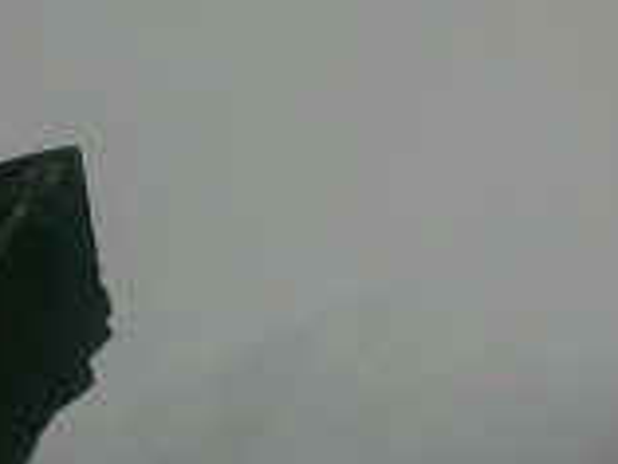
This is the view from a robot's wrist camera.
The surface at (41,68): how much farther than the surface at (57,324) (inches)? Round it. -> Around 6 in deeper.
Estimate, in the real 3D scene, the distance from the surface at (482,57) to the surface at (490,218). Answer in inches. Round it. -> I'd say 2 in.
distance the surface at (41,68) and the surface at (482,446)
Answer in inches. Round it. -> About 6 in apart.
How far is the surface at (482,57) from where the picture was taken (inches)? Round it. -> Approximately 9 in.
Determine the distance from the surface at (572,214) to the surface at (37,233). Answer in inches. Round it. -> Roughly 5 in in a straight line.
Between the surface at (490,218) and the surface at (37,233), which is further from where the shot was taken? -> Probably the surface at (490,218).
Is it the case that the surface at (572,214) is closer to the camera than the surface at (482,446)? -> No.
